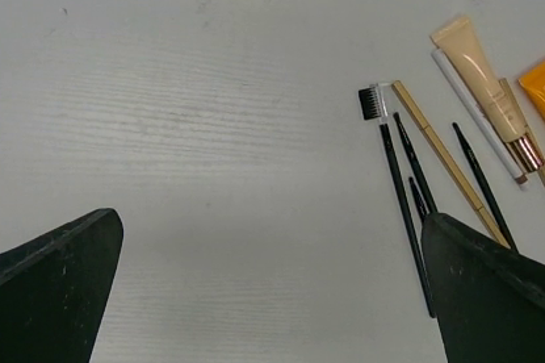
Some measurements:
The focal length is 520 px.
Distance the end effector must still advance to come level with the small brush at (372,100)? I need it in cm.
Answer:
18.5 centimetres.
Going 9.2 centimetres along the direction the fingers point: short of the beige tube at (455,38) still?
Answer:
Yes.
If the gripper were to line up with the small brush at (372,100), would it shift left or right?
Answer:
Right.
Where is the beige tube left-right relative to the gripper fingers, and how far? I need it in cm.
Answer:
Right by 12.3 centimetres.
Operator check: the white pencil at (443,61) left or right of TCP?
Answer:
Right.
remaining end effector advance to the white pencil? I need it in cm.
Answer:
21.3 centimetres.
